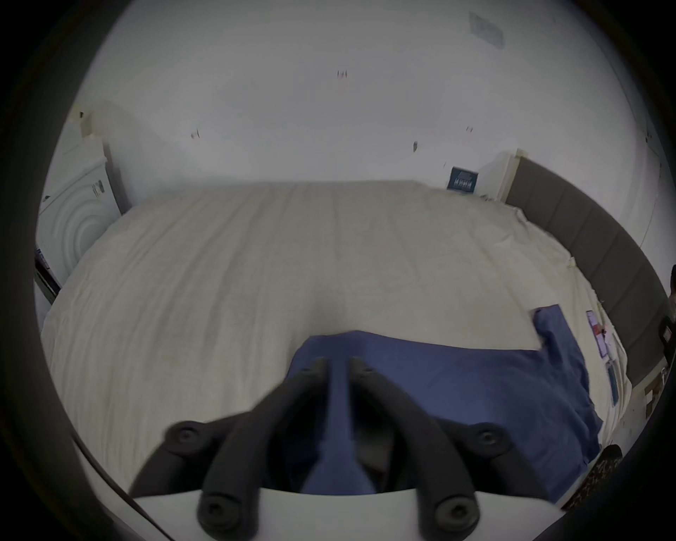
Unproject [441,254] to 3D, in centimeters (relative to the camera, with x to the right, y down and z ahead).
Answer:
(23.4, -3.8, 41.4)

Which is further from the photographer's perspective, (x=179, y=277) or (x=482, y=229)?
(x=482, y=229)

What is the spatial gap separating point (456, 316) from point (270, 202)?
57.5 centimetres

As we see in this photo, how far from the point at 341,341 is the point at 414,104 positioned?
0.910 metres

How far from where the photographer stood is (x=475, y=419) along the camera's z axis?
16.5cm

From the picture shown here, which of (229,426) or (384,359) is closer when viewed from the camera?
(229,426)

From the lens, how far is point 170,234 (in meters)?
0.436

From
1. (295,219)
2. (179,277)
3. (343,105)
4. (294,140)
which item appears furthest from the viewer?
(294,140)

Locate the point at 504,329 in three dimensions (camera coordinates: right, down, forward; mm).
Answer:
(302, 106, 271)

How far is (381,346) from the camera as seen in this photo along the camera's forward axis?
242 millimetres

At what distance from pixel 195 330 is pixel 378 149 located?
2.872ft

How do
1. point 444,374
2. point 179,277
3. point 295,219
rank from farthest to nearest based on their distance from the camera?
point 295,219, point 179,277, point 444,374

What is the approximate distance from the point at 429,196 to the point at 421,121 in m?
0.347

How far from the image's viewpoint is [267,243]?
41.2 cm

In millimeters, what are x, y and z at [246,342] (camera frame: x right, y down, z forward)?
(-126, 98, 245)

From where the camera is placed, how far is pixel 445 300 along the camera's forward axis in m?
0.319

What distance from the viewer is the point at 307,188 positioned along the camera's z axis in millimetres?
683

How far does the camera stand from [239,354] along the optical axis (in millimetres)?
231

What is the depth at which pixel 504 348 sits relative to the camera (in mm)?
245

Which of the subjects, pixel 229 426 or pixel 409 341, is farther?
pixel 409 341

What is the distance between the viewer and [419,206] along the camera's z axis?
0.601m

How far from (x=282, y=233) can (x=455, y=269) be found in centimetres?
39.0

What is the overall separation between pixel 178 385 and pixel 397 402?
286 millimetres
